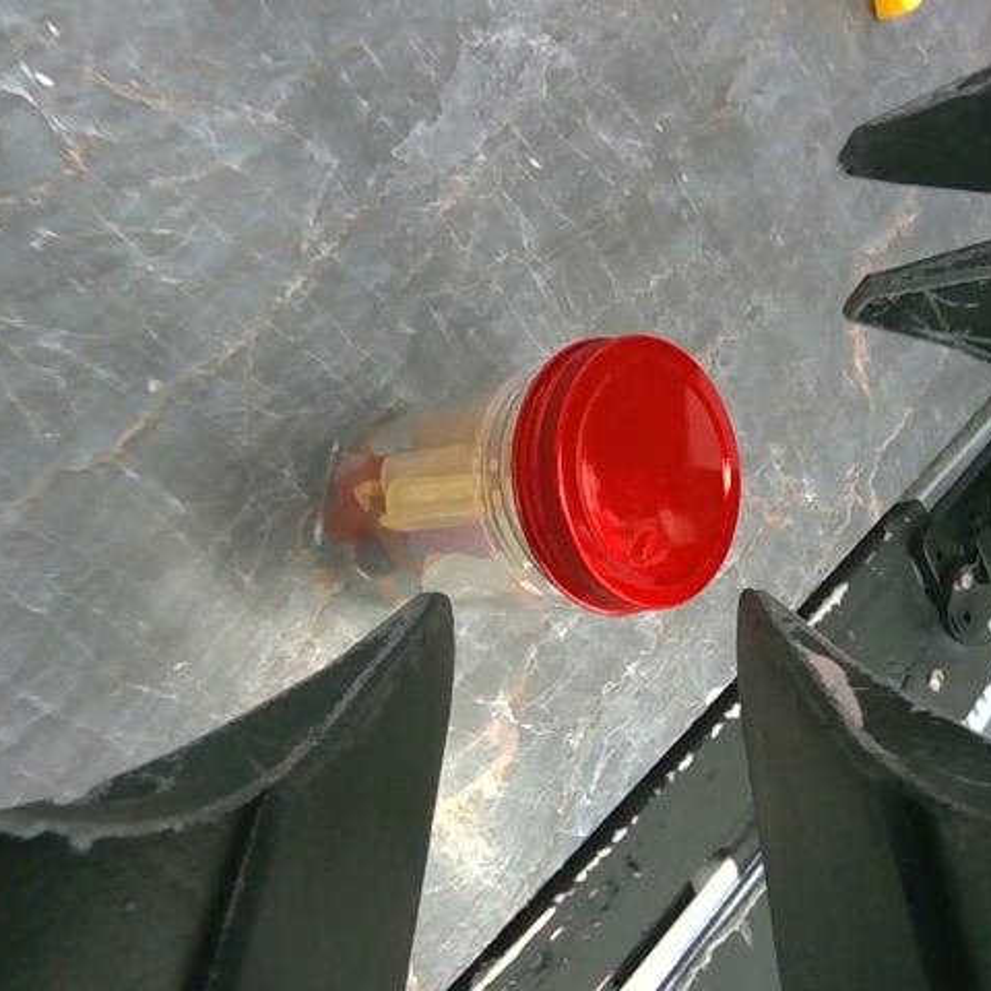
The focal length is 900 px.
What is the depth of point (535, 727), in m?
0.323
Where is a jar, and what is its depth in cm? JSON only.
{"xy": [535, 494], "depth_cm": 18.5}
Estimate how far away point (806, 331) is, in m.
0.434
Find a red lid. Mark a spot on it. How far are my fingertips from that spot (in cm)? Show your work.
Where the fingertips would meet: at (590, 610), depth ≈ 14.9 cm
Red lid: at (628, 455), depth ≈ 19.7 cm
Ahead = object depth − fingertip depth = 19.7 − 14.9 = 4.8 cm
Right of the fingertips ≈ 0.8 cm
Down from the fingertips ≈ -2.8 cm
Distance = √(ahead² + right² + down²) = √(4.8² + 0.8² + (-2.8)²) = 5.6 cm
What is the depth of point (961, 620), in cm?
47.3
